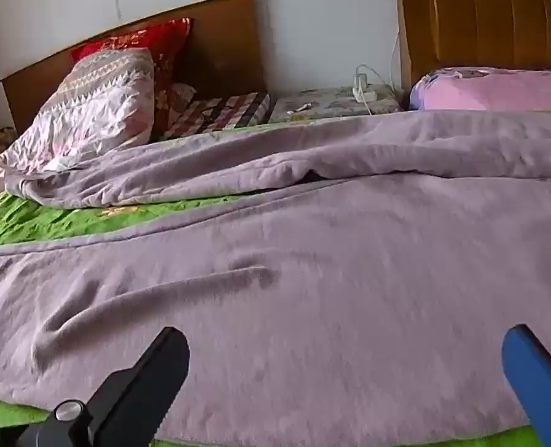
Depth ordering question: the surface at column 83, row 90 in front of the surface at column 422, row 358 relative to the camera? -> No
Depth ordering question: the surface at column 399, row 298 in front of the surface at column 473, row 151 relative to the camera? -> Yes
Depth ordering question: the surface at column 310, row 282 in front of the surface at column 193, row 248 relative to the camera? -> Yes
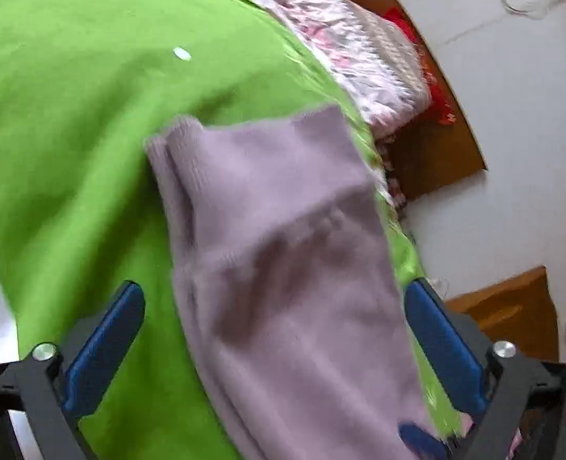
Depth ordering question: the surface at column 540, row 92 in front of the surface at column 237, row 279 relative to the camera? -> No
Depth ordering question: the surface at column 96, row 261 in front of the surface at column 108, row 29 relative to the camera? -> Yes
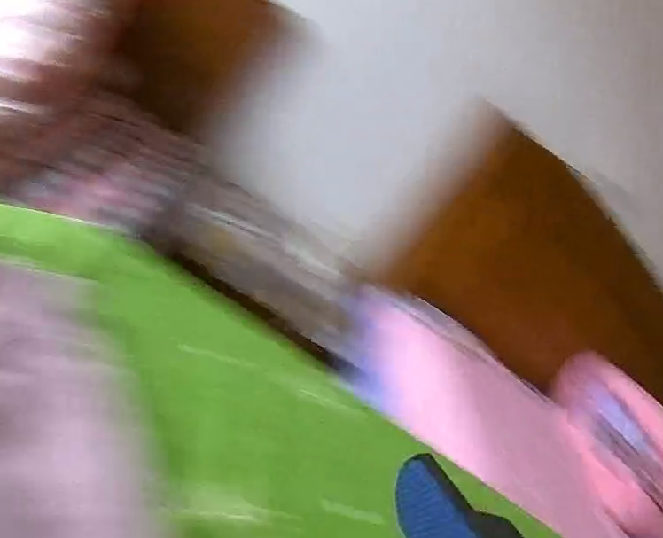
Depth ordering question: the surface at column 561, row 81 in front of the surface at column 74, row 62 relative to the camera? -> No
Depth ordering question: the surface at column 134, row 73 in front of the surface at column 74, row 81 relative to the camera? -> No
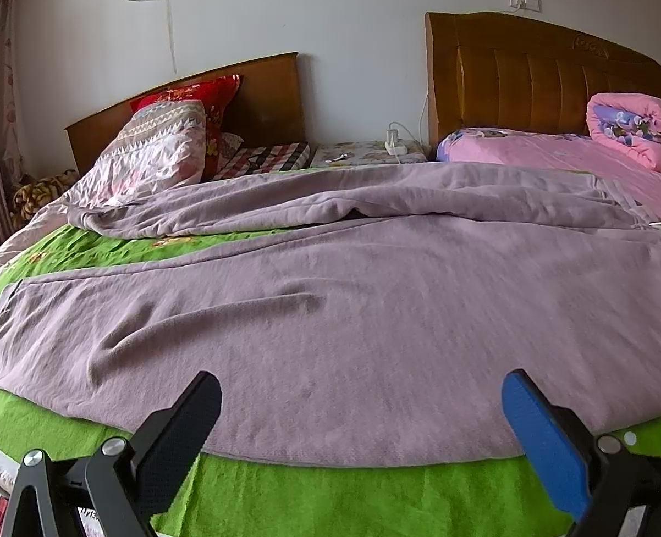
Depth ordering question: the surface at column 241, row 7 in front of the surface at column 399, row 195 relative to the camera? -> No
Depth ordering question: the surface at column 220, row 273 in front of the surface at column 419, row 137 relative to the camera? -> Yes
